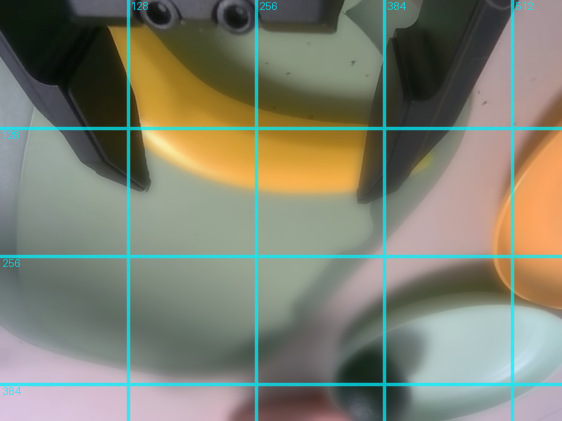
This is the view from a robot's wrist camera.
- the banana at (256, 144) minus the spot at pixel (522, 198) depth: -7 cm
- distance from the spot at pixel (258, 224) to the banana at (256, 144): 8 cm
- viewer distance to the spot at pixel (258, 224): 23 cm
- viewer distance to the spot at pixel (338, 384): 30 cm
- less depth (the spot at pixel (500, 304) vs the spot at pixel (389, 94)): the spot at pixel (389, 94)
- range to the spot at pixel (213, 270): 25 cm
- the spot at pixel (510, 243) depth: 24 cm
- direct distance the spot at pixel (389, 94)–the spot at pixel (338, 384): 27 cm
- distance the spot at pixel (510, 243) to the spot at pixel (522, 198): 3 cm
